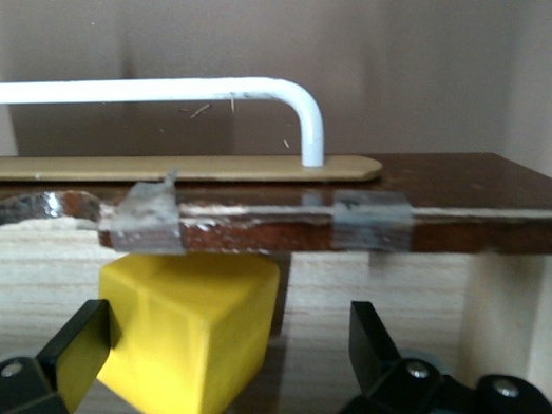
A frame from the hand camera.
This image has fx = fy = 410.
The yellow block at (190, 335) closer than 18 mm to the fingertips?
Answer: No
